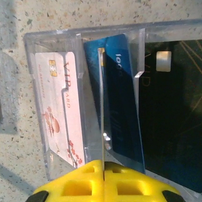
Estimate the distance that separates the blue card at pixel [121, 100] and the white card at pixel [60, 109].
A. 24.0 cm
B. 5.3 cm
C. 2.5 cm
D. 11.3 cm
B
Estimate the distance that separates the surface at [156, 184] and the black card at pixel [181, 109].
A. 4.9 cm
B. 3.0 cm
A
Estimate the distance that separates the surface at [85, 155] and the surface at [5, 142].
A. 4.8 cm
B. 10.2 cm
B
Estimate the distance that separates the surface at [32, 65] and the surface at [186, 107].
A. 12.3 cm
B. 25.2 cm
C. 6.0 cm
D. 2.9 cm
A
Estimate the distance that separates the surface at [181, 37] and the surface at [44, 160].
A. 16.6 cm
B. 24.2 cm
A
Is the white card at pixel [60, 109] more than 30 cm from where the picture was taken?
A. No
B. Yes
A
